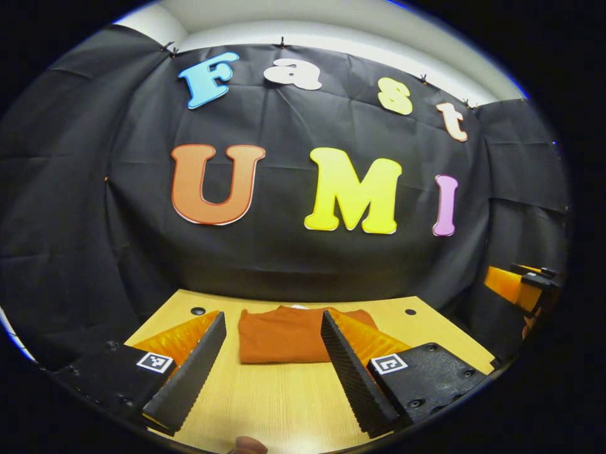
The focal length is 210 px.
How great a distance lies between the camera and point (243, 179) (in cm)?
68.8

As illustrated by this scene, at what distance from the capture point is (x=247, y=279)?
0.75 m

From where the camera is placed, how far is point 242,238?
0.70 m

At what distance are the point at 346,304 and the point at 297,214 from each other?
520mm

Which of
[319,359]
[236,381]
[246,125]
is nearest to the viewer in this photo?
[236,381]

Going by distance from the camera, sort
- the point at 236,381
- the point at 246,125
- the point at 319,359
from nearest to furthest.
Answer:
the point at 236,381
the point at 319,359
the point at 246,125

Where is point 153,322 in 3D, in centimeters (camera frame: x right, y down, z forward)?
(-52.0, 38.8, 49.1)

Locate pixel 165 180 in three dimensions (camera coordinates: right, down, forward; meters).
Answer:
(-0.519, -0.209, 0.625)

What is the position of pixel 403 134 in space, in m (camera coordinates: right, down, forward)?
(0.496, -0.502, 0.796)

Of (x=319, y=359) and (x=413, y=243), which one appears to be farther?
(x=413, y=243)

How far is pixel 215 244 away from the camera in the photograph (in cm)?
68.5

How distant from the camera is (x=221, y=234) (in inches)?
27.11

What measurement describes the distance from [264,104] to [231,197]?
0.46 m

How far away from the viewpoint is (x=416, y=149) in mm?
813

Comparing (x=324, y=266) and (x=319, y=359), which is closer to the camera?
(x=319, y=359)

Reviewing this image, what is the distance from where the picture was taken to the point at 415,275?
873mm

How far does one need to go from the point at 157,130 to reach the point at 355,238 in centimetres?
96.2

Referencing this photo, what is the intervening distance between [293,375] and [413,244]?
759 millimetres

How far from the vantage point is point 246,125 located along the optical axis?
669 mm

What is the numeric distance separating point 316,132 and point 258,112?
24.8 cm

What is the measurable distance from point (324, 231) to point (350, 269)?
0.22m

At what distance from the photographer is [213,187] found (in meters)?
0.67
